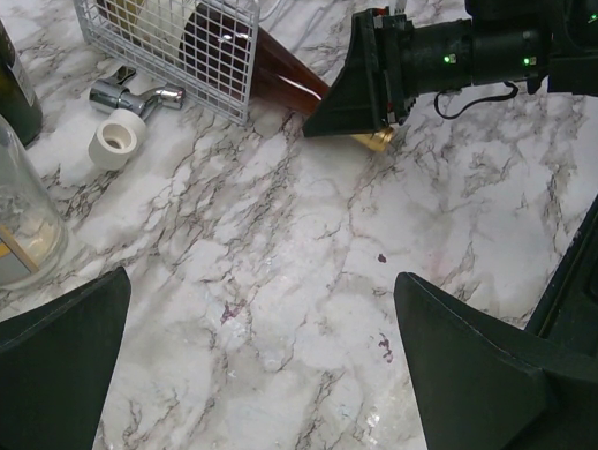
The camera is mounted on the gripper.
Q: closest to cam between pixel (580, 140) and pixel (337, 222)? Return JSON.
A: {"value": "pixel (337, 222)"}
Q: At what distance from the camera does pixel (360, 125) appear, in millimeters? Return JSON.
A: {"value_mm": 418}
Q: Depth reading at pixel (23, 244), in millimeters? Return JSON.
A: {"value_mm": 306}
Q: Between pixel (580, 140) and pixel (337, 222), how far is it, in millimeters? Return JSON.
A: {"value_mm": 333}
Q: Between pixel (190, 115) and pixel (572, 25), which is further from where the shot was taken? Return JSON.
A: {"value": "pixel (190, 115)"}
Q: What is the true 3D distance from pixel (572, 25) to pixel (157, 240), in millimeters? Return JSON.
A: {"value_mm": 358}
